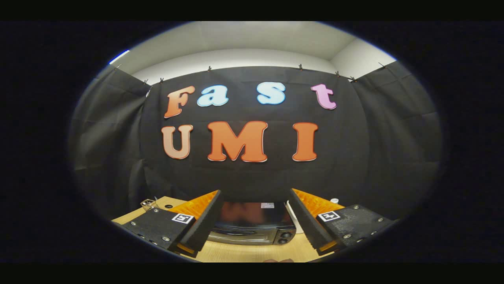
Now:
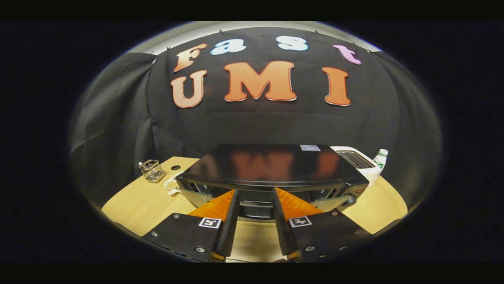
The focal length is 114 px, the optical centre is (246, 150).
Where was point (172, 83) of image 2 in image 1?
[163, 130]
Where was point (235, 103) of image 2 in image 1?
[217, 162]
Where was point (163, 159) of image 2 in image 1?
[156, 196]
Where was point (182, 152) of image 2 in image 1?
[171, 191]
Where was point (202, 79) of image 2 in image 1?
[188, 134]
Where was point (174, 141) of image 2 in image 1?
[163, 181]
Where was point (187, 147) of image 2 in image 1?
[175, 188]
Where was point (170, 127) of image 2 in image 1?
[161, 168]
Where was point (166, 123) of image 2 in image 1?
[158, 164]
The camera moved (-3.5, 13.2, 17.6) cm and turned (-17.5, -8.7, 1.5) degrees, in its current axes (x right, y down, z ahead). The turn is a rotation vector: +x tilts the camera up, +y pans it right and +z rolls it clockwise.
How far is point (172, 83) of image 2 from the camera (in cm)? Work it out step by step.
In image 1: (163, 130)
Lens distortion: too large to triangulate
Depth by eye ≈ 57.0 cm
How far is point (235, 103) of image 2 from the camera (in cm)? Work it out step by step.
In image 1: (217, 162)
Lens distortion: too large to triangulate
Depth by eye ≈ 60.7 cm
